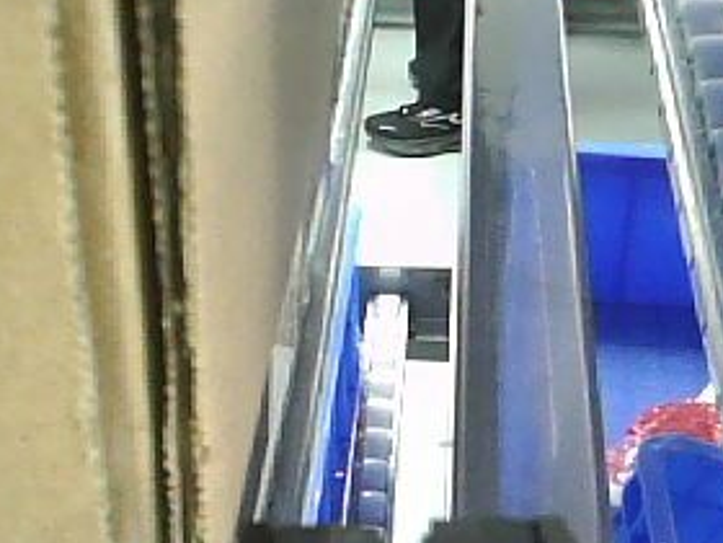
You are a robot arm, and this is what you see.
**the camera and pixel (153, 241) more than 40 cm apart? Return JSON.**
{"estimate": false}

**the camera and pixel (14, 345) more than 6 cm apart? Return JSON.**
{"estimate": true}

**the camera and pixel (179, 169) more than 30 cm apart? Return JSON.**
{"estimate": false}

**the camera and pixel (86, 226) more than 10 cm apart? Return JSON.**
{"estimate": true}

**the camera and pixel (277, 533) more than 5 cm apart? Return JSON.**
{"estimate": true}

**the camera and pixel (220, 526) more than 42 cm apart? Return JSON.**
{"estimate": false}

